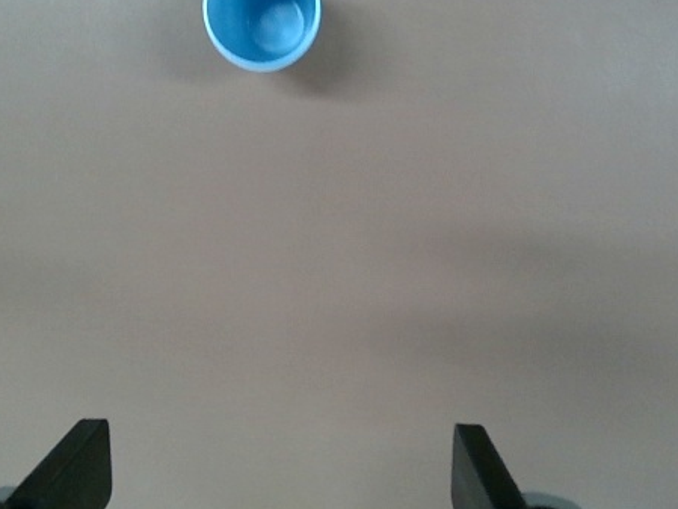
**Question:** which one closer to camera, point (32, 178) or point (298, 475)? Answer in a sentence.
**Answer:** Of point (32, 178) and point (298, 475), nearest the camera position is point (32, 178).

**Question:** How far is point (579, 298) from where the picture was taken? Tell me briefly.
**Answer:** Judging by eye, point (579, 298) is 549 millimeters from the camera.

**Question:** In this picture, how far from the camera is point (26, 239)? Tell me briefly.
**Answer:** The photo places point (26, 239) at a depth of 528 millimeters.

